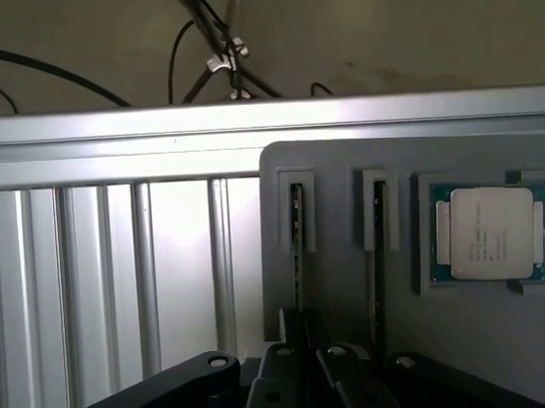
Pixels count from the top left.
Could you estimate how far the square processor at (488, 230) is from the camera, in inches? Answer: Depth: 7.0 in.
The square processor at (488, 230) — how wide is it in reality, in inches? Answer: 2.0 in, roughly.
